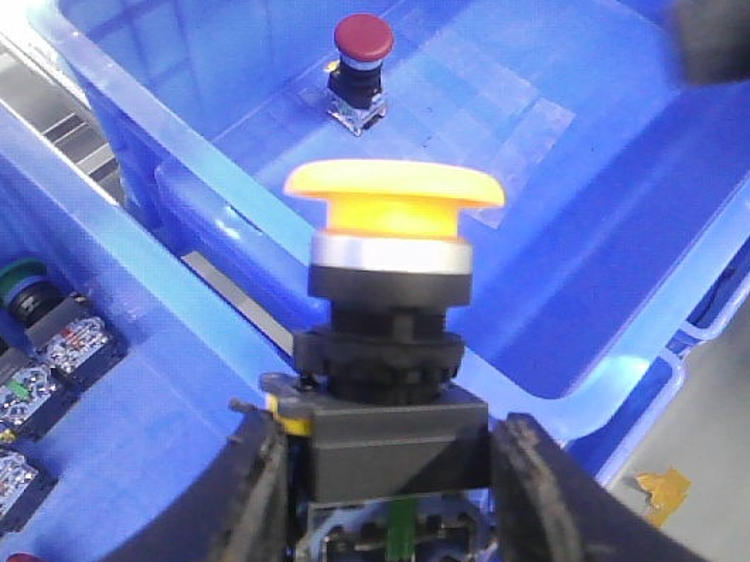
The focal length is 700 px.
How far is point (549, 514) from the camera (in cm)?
9.3
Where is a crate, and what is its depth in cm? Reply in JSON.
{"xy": [641, 177], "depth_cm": 51.0}
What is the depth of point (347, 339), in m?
0.12
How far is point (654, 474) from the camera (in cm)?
122.3
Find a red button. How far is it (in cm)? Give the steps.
Position in the image: (364, 37)
Edge pixels: (334, 37), (392, 37)
Apparent size = 392 - 334 = 58 px
Physical size ≈ 3.7 cm
Depth = focal length × physical size / apparent size = 700 × 3.7 / 58 = 44.7 cm
